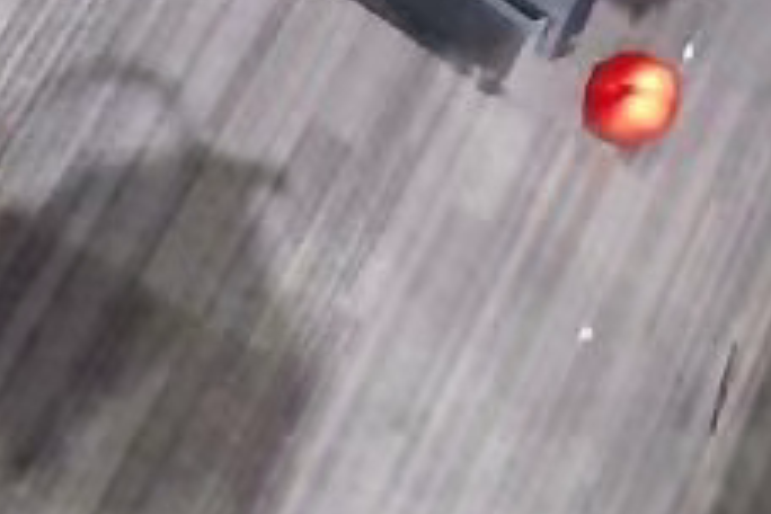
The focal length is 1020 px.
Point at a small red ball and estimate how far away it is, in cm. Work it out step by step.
Position in the image: (630, 106)
Edges: (586, 88), (678, 111)
Apparent size = √((678 - 586)² + (111 - 88)²) = 95 px
Real size ≈ 6.2 cm
Distance = focal length · real size / apparent size = 1020 · 6.2 / 95 = 66.6 cm
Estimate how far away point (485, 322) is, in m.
0.674
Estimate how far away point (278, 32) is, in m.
0.633
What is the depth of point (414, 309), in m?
0.656
